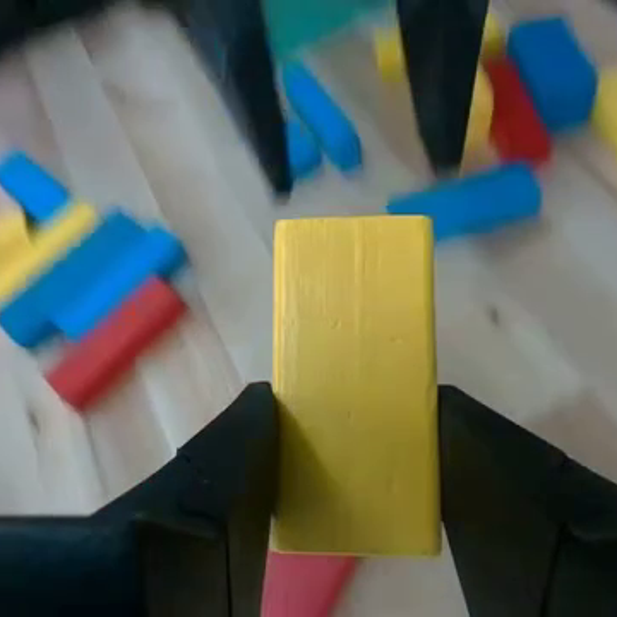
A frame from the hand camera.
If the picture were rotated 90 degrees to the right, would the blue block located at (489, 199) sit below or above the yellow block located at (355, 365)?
Below
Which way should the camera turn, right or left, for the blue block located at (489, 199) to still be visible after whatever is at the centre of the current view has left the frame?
Right
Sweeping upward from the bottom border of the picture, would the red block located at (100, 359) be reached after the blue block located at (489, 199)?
No
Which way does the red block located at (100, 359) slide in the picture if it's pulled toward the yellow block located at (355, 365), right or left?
Right
